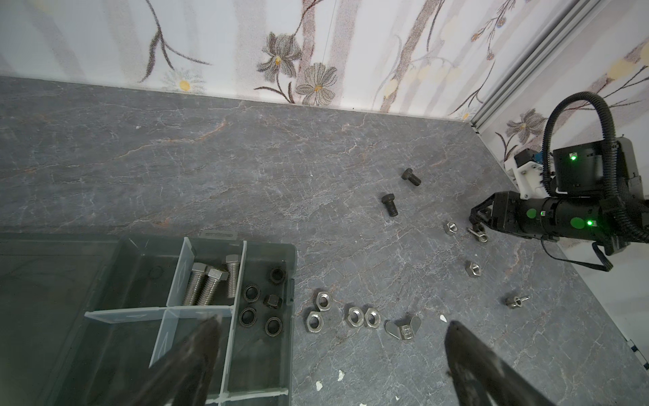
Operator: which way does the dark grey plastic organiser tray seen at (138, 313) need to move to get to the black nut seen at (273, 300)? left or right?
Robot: right
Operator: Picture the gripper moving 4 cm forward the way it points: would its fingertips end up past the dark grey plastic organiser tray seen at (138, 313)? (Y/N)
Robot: N
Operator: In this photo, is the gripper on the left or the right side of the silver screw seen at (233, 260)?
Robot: right
